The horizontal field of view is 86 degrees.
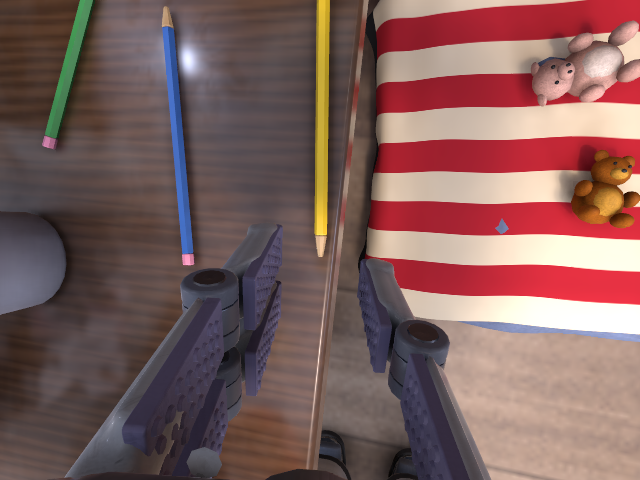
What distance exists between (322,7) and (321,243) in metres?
0.142

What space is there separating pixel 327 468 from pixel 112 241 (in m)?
0.598

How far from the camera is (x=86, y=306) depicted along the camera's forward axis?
0.256m

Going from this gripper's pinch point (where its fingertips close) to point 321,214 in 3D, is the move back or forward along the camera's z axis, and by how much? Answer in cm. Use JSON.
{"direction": "forward", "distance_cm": 8.1}

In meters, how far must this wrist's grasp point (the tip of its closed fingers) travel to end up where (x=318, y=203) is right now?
0.092

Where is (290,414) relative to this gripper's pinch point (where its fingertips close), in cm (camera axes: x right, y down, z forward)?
(-2.0, 9.7, 10.0)

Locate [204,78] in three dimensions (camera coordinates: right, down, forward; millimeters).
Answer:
(-77, -108, 228)

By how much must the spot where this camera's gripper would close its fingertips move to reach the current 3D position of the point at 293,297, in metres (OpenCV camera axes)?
(-0.017, 0.017, 0.095)

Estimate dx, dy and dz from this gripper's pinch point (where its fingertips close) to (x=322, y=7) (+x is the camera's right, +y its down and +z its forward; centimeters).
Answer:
(0.2, -16.1, 7.3)

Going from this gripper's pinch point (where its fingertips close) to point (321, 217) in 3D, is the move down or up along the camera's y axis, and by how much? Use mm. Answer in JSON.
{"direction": "up", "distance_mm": 36}

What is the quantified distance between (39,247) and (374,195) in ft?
1.425

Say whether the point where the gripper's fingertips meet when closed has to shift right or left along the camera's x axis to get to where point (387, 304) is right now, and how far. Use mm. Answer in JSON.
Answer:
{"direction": "right", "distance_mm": 22}

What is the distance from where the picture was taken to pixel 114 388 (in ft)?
0.839

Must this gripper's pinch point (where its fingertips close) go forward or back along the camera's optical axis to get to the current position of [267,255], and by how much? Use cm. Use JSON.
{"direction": "back", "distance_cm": 1.8}

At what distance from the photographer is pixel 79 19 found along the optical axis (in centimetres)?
23.4

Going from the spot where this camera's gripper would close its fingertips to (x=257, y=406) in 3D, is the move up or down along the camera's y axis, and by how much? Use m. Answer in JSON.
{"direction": "down", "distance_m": 0.093}

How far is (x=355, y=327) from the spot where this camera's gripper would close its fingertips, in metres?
0.581

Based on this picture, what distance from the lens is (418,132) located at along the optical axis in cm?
51.7

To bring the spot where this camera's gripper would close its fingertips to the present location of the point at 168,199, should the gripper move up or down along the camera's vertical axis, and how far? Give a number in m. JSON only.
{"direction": "up", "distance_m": 0.050}

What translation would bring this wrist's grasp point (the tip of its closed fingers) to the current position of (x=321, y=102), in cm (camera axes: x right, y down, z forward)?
(0.1, -10.5, 7.7)
